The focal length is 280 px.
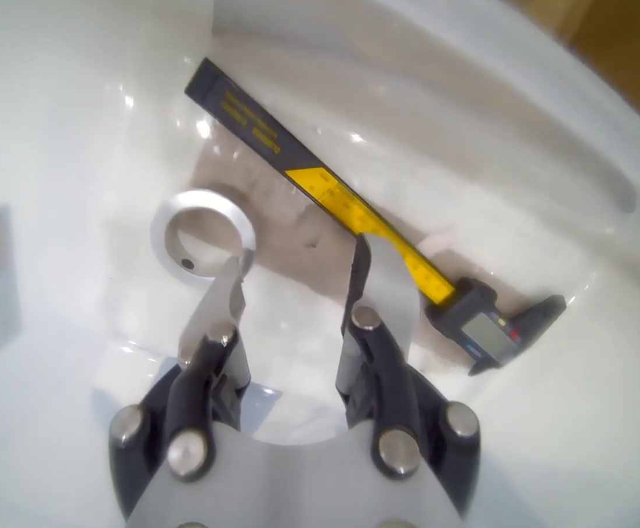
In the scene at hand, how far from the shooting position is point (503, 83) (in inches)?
4.83

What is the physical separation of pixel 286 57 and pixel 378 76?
39 mm

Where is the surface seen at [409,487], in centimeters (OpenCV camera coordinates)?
(1.7, 4.3, 5.3)

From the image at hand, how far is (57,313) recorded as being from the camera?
0.153m

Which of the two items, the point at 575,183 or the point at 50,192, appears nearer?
the point at 50,192

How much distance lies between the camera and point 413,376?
0.260ft

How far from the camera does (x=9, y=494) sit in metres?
0.246

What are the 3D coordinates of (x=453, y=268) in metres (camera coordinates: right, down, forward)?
(0.075, 0.003, 0.162)

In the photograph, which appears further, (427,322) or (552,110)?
(427,322)

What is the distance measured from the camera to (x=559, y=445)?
0.870ft

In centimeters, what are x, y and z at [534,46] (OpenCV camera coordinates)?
(9.3, -9.4, 11.7)

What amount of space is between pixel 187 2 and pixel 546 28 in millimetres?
149

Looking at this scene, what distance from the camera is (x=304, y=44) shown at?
4.27 inches

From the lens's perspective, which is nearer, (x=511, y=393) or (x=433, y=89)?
(x=433, y=89)

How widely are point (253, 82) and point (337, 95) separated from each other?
3.6 cm

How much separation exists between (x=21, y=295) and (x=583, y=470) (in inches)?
21.44

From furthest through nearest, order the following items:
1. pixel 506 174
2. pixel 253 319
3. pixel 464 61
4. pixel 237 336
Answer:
pixel 253 319
pixel 506 174
pixel 464 61
pixel 237 336

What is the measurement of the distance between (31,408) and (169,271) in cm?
19.3

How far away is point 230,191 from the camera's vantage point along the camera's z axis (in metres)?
0.132

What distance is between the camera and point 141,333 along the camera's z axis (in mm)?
165

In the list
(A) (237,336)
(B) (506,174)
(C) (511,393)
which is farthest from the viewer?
(C) (511,393)

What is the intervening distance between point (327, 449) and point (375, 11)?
15.0 cm

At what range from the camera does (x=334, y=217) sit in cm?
13.4
